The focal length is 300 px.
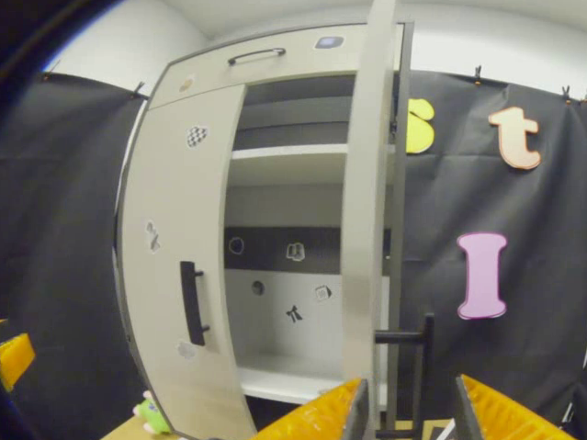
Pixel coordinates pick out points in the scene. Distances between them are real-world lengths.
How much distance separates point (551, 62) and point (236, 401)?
1677 millimetres

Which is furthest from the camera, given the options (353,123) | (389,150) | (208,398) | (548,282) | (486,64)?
(486,64)

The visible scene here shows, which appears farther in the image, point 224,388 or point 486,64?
point 486,64

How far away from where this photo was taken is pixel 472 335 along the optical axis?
0.751 meters

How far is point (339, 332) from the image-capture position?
71.7 cm

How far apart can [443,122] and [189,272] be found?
91.6 centimetres

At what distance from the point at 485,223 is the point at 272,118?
0.722 m

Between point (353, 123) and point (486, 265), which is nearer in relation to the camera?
point (353, 123)

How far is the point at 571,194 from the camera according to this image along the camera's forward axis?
67.3cm

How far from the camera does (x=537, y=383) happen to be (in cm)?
63.0

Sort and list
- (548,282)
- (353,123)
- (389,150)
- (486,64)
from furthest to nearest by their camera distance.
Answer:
1. (486,64)
2. (548,282)
3. (389,150)
4. (353,123)

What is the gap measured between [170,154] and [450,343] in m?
0.974

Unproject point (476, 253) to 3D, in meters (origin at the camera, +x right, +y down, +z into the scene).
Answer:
(0.557, 0.109, 0.775)

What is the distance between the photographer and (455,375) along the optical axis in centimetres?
75.2

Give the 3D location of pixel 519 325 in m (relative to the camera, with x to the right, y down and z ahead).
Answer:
(0.722, 0.387, 0.695)

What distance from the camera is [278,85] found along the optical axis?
493 mm

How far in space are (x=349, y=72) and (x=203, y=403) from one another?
0.708 meters

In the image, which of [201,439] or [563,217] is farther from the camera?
[563,217]

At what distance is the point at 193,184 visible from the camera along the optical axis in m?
0.476

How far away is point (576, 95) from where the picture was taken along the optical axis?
2.284 feet

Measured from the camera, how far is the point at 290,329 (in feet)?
2.504

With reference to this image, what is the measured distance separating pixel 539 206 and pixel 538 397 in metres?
0.849

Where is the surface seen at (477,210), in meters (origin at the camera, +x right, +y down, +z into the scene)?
(0.568, -0.050, 0.801)
